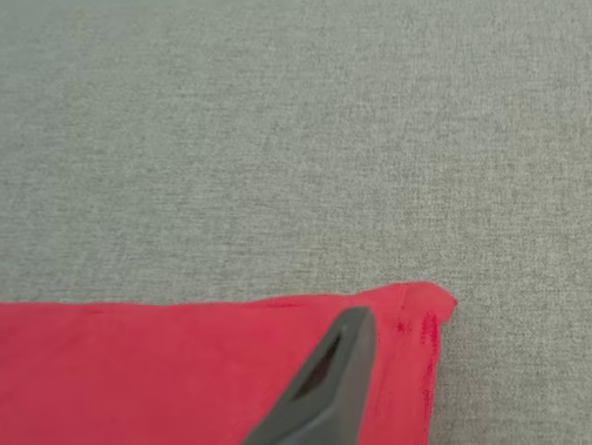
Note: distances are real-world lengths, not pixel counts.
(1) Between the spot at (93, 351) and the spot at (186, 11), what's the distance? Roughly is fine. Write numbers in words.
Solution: Eighteen centimetres
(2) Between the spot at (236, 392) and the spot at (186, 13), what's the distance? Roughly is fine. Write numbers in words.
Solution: Twenty centimetres
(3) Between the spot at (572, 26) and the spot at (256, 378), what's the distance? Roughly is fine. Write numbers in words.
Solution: Twenty centimetres
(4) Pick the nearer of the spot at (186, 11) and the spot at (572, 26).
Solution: The spot at (572, 26)
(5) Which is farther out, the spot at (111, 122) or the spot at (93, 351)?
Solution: The spot at (111, 122)
